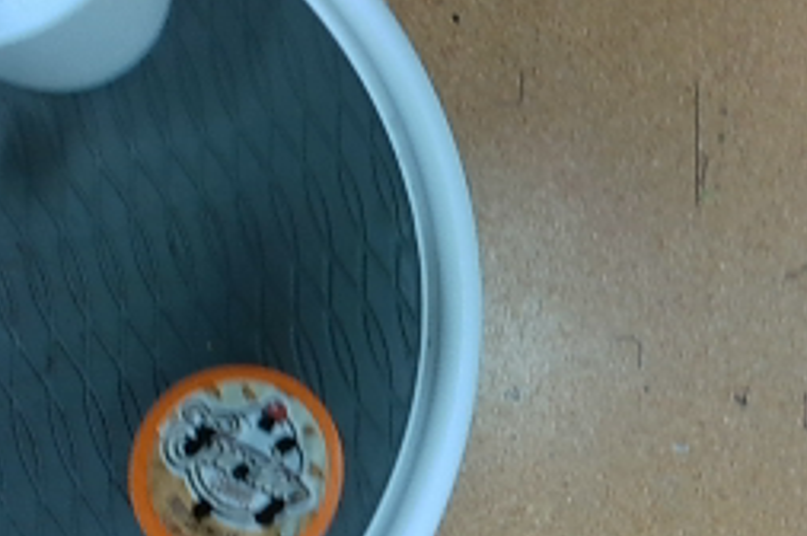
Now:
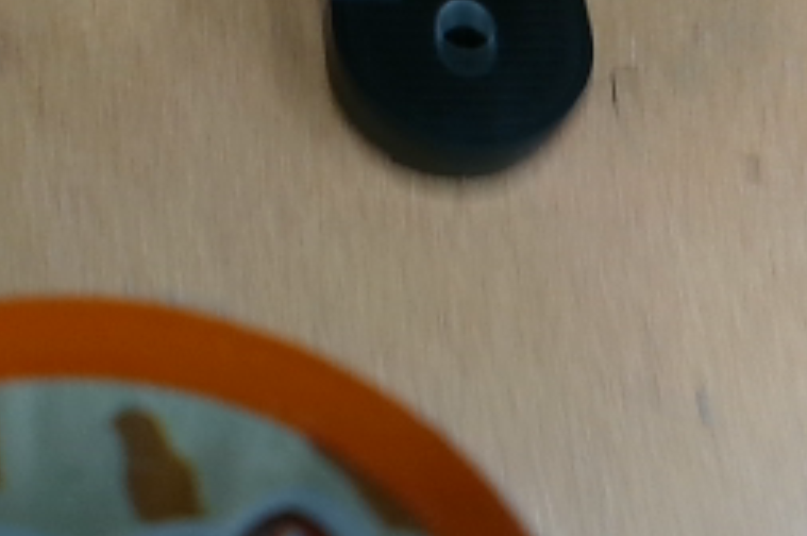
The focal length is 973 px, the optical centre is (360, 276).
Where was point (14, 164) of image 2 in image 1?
out of view
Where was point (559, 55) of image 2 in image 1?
out of view
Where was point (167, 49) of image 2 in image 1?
out of view
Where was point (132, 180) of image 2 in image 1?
out of view
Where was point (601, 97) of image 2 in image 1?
out of view
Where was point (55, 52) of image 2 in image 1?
out of view
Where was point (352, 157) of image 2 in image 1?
out of view
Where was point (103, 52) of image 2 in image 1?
out of view
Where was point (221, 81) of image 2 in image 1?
out of view
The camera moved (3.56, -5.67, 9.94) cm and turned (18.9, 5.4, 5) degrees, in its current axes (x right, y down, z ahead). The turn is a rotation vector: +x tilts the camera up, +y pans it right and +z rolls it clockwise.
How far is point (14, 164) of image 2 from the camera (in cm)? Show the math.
Same point in image 1: out of view, so can't triangulate
Depth: about 41.2 cm
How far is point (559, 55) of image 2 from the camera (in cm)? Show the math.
Same point in image 1: out of view, so can't triangulate
Depth: about 43.9 cm
